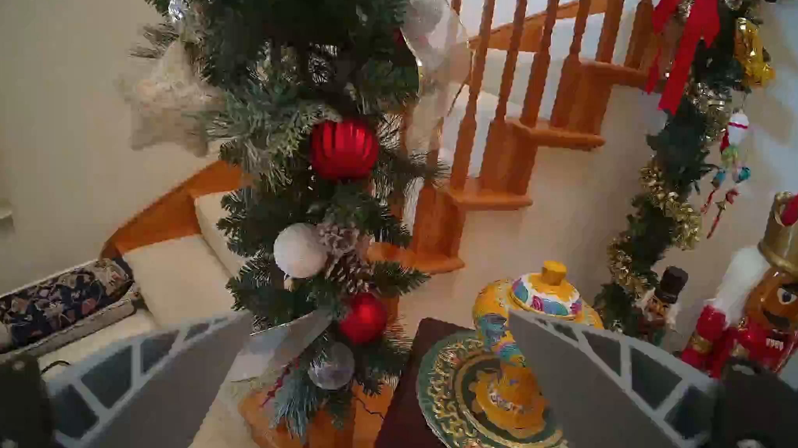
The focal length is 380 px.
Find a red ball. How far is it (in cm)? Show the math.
Location: (343, 148)
Edges: (311, 149), (379, 149)
Apparent size = 379 - 311 = 68 px
Actual size ≈ 7.2 cm
Depth = focal length * actual size / apparent size = 380 * 7.2 / 68 = 40.2 cm
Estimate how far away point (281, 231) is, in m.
0.48
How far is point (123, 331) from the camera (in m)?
1.40
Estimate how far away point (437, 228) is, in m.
1.10
